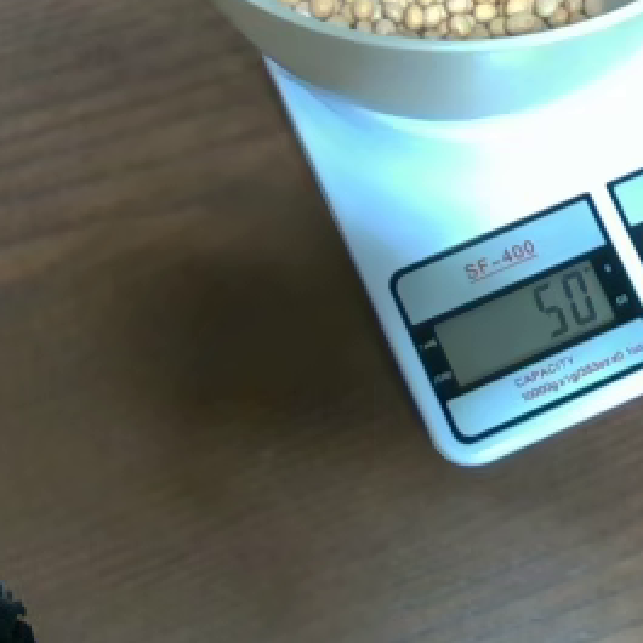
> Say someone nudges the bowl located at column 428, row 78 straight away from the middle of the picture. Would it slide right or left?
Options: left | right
right
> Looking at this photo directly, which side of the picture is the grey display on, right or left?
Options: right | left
right
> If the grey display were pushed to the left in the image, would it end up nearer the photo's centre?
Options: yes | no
yes
